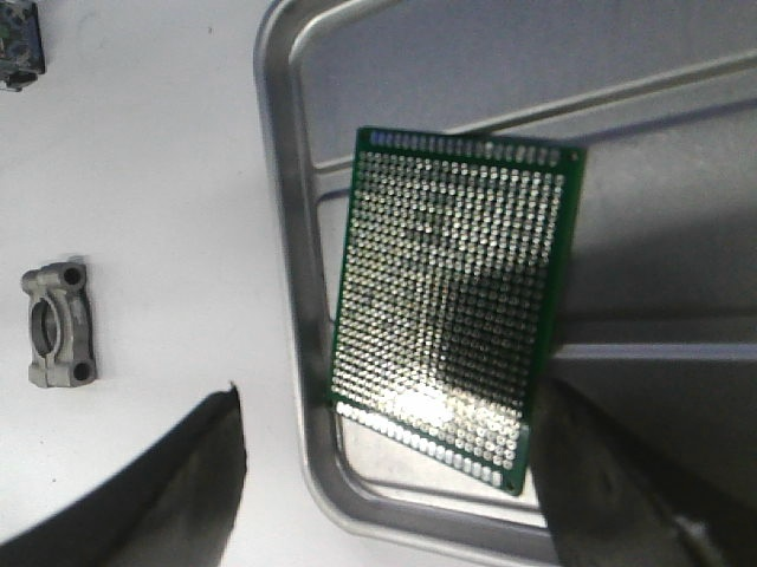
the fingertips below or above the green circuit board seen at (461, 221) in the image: Below.
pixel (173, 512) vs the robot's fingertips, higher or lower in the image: Lower.
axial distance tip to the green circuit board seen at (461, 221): 3.4 cm.
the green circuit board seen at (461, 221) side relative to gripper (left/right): Right.
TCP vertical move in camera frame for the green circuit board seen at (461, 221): Up.
